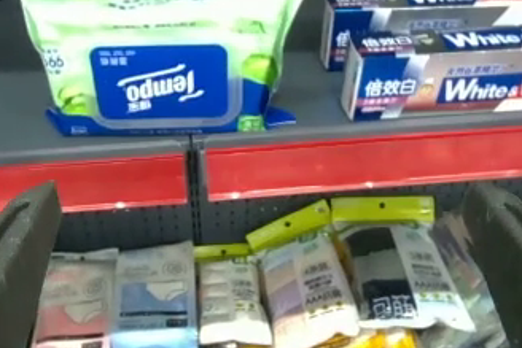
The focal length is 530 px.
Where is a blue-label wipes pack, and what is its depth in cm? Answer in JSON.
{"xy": [494, 69], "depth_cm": 39.7}
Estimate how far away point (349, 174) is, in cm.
41.0
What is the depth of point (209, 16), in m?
0.355
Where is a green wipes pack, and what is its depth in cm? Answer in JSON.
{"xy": [161, 59], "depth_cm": 36.9}
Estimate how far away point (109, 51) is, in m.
0.366
